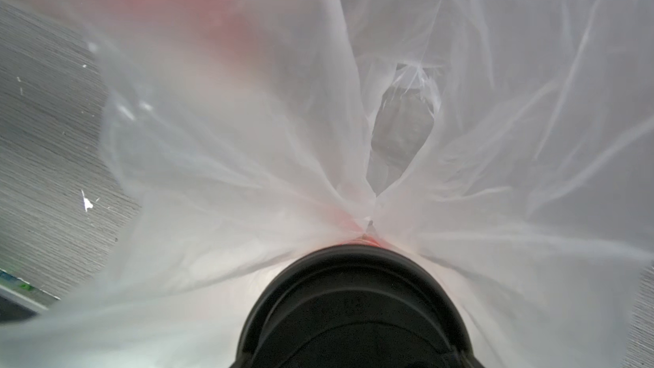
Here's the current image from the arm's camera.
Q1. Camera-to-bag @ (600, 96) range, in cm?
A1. 25.0

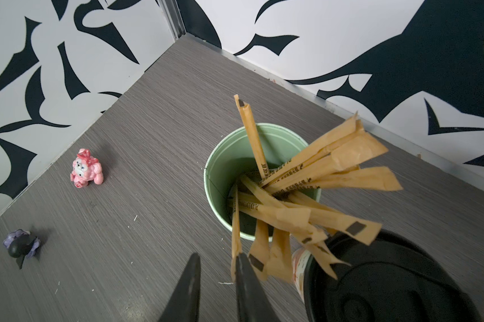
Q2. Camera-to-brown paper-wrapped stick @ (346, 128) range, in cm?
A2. 12.6

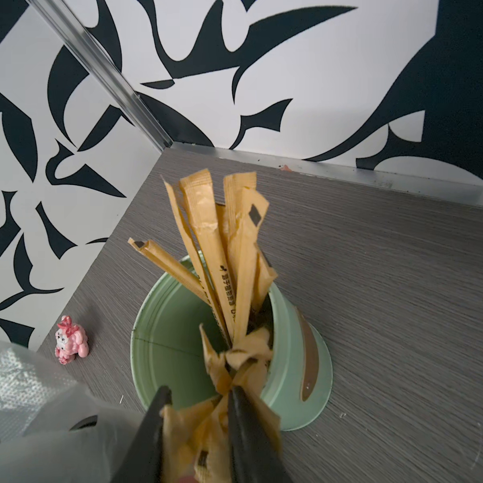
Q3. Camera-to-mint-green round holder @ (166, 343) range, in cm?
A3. 21.1

